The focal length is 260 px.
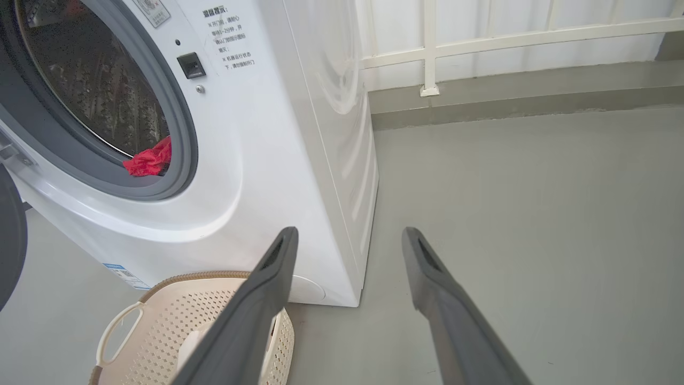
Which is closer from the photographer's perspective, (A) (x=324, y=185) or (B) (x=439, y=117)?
(A) (x=324, y=185)

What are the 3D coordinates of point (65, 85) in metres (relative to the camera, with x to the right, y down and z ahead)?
(-0.452, -0.177, 0.409)

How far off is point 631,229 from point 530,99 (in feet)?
1.57

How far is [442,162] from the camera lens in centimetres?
72.9

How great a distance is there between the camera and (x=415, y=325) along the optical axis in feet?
1.42

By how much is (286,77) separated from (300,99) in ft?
0.09

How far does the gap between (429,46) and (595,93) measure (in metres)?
0.51

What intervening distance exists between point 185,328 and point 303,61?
0.53 meters

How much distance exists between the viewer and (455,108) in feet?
2.77

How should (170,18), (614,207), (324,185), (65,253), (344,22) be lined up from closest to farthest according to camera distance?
(170,18)
(324,185)
(344,22)
(614,207)
(65,253)

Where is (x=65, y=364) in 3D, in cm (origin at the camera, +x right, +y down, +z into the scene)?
(-59.5, 37.4, 52.8)

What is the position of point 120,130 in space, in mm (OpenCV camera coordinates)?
(-409, -115, 476)

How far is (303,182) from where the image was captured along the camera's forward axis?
0.967 feet

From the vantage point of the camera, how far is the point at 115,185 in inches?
15.48

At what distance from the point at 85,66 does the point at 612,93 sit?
1282 mm

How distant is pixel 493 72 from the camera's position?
3.074 feet

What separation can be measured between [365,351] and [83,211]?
1.745ft

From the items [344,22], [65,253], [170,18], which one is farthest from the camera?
[65,253]

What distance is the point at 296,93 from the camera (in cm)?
24.8

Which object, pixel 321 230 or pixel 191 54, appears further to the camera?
pixel 321 230

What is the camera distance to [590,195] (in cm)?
53.5

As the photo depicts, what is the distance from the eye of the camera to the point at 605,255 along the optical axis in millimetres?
440
